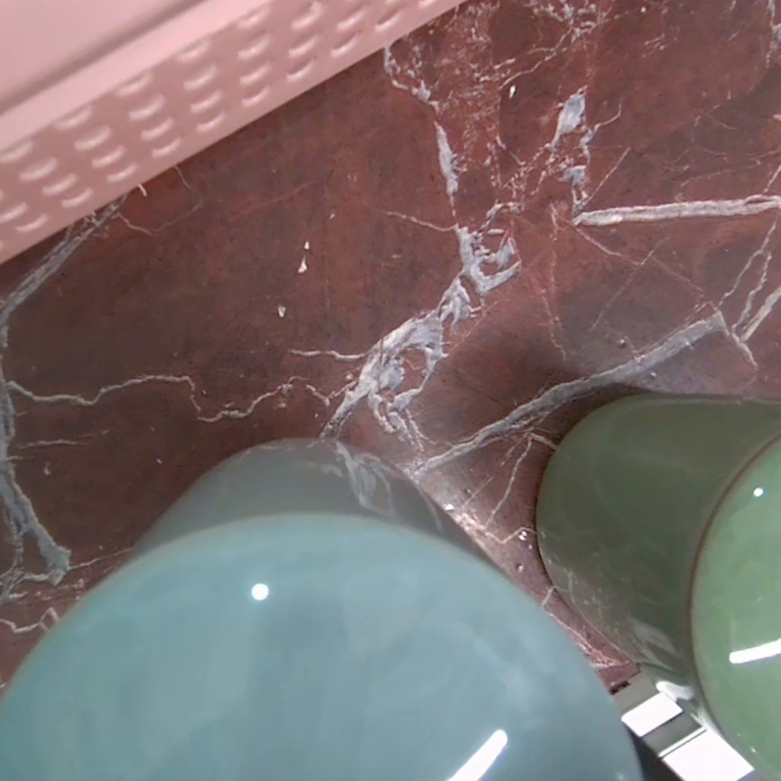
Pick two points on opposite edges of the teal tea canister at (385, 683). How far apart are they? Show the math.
Actual span: about 6.5 cm
Opposite edges: (10, 683), (602, 683)
Span in the image = 602 - 10 = 592 px
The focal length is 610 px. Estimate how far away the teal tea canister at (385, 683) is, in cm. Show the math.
Depth = focal length * actual span / span in the image = 610 * 6.5 / 592 = 6.7 cm
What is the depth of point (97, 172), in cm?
16.6
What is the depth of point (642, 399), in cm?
19.3
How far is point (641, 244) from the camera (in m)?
0.206
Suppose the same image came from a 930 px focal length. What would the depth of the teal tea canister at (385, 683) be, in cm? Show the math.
Depth = focal length * actual span / span in the image = 930 * 6.5 / 592 = 10.2 cm
